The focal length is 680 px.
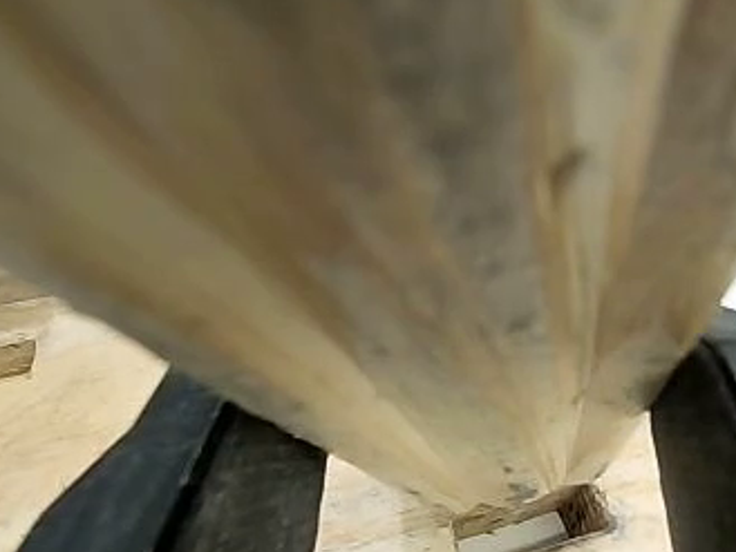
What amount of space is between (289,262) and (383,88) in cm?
1.8

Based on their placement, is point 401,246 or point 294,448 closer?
point 401,246

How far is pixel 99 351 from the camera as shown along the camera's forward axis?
7.99 inches

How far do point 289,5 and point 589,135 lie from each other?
2.1 cm

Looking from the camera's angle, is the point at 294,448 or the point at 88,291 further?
the point at 294,448

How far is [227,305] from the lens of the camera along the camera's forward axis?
5.8 centimetres

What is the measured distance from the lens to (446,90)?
0.138 ft

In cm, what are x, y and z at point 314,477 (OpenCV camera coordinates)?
(-0.6, 2.4, 8.5)

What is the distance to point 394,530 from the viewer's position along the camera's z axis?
0.15 metres

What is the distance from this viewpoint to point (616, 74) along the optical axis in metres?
0.04

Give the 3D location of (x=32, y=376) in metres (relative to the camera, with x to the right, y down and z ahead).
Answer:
(-0.087, 0.027, 0.200)

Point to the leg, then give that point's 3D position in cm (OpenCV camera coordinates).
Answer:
(414, 25), at (0.3, -1.4, 3.9)

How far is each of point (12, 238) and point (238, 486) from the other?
31 mm

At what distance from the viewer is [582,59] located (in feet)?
0.13

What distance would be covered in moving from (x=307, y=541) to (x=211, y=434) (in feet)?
0.08

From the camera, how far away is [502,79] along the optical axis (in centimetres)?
4.2

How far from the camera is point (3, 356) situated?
0.21 metres
